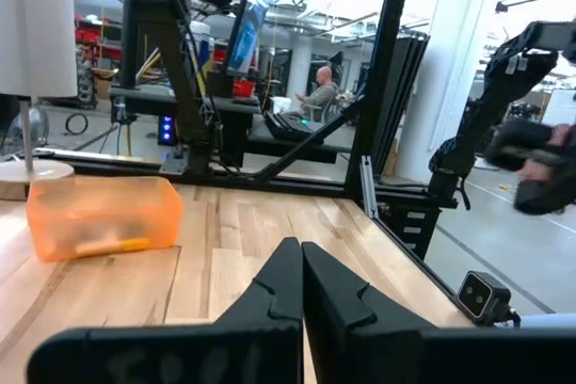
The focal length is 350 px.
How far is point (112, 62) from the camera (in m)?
3.641
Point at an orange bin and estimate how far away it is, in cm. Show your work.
Pixel: (95, 214)
Edges: (102, 178), (109, 253)
Size in the image = sqrt((109 - 102)**2 + (253 - 178)**2) = 75 px
Physical size ~ 9.8 cm
Depth = focal length * physical size / size in the image = 350 * 9.8 / 75 = 45.7 cm
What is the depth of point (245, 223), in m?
0.583
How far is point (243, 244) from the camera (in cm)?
51.2
